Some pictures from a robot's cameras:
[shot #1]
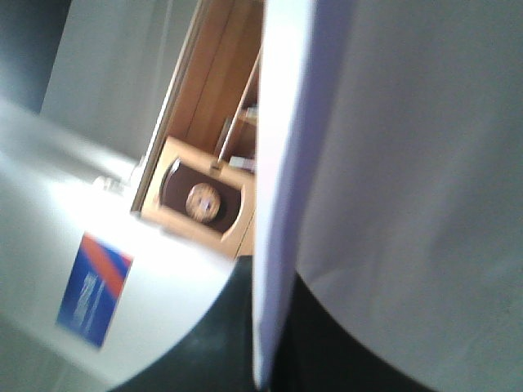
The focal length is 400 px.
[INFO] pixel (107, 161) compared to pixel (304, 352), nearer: Pixel (304, 352)
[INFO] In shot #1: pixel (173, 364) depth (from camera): 6 cm
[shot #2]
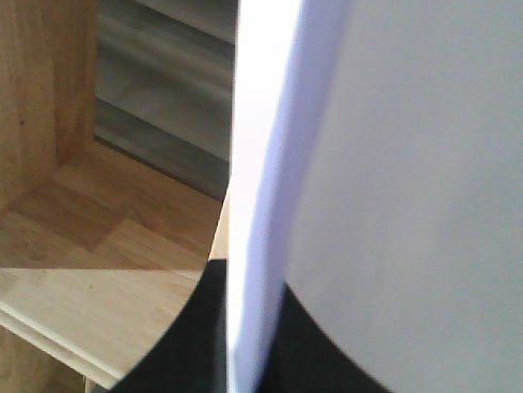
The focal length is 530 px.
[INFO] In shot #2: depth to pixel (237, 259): 11 cm
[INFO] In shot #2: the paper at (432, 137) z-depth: 31 cm
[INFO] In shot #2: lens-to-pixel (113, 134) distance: 92 cm
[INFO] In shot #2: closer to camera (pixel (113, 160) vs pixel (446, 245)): Pixel (446, 245)
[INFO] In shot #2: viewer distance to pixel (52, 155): 74 cm
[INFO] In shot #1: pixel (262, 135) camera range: 10 cm
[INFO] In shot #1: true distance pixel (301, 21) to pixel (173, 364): 6 cm
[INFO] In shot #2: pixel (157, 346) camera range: 8 cm
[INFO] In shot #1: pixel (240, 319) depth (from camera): 7 cm
